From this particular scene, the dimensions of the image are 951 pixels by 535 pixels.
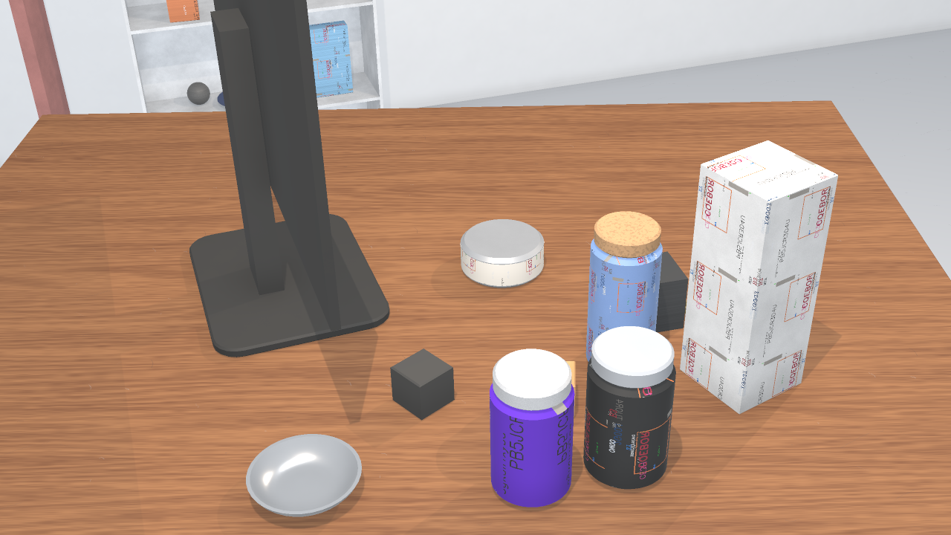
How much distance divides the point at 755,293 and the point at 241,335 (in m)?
0.469

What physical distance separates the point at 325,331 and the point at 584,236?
313 mm

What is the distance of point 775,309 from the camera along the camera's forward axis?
884 mm

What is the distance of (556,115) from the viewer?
143.7cm

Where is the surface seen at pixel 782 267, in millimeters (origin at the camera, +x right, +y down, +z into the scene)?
(242, 0, 863)

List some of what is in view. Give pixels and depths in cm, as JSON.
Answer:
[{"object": "can", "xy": [502, 253], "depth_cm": 108.4}, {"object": "jar", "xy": [628, 407], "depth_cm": 80.2}]

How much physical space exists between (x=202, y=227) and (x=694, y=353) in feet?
1.862

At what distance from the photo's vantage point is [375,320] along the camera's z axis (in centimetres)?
103.8

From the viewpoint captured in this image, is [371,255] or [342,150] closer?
[371,255]

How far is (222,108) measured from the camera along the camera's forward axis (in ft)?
8.996

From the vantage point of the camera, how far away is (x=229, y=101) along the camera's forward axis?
0.964 m

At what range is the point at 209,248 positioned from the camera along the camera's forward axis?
115.2 centimetres

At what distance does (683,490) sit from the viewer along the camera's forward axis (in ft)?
2.793

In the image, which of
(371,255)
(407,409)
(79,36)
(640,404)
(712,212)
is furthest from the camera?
(79,36)

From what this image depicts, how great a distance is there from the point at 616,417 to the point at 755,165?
0.757 feet

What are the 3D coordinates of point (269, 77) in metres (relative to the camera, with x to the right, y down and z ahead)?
(-0.167, -0.153, 0.883)

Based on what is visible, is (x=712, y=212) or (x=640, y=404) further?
(x=712, y=212)

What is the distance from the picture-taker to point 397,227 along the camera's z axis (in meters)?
1.200
